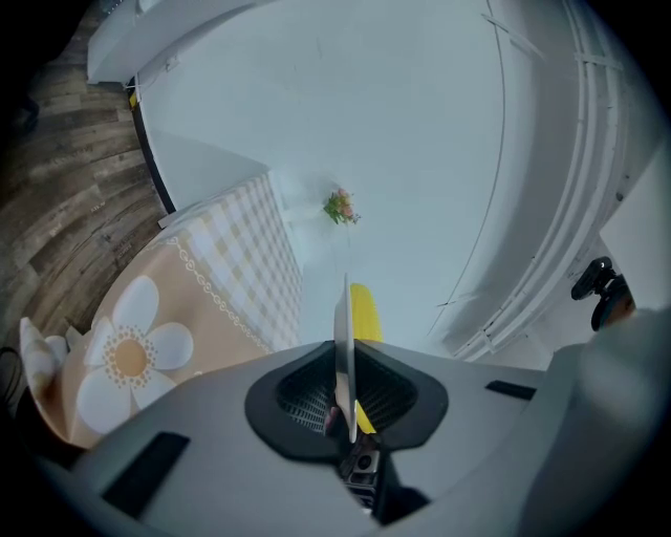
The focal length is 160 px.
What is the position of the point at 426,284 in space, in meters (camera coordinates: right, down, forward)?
(0.754, 0.182, 1.228)

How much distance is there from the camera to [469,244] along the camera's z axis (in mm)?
1009

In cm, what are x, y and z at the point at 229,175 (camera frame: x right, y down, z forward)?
(-55.9, -45.4, 66.0)

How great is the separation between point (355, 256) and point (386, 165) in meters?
0.569

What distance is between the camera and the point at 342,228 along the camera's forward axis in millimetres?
905

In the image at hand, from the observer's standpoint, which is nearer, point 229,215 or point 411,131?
point 229,215

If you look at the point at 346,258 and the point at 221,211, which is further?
the point at 346,258

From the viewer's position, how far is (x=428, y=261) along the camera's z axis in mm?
1087

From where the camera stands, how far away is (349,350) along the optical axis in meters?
0.092

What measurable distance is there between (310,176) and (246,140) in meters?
0.367

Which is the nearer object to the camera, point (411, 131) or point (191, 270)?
point (191, 270)

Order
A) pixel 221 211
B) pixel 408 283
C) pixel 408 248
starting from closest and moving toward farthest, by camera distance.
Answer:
pixel 221 211 < pixel 408 248 < pixel 408 283

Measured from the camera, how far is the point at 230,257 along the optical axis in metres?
0.311

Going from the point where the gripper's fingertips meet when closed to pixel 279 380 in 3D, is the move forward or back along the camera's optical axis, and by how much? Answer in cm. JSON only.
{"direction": "back", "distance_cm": 5.3}

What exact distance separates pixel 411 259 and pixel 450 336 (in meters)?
1.770

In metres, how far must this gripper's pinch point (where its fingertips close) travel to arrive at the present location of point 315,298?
1.162

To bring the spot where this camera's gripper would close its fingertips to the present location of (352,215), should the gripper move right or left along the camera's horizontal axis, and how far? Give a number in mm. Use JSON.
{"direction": "right", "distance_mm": 67}

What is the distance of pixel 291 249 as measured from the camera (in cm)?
82.6

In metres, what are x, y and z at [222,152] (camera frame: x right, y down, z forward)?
(-0.571, -0.554, 0.588)

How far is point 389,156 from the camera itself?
67.2 centimetres

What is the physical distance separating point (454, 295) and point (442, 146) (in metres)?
1.332

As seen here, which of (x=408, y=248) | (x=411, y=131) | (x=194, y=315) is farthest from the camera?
(x=408, y=248)

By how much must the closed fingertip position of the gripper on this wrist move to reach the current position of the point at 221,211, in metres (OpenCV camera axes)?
(-0.261, -0.168, 0.182)

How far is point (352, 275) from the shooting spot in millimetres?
1123

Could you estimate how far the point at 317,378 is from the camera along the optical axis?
0.079m

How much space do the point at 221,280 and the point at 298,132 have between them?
709 mm

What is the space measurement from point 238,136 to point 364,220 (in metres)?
0.791
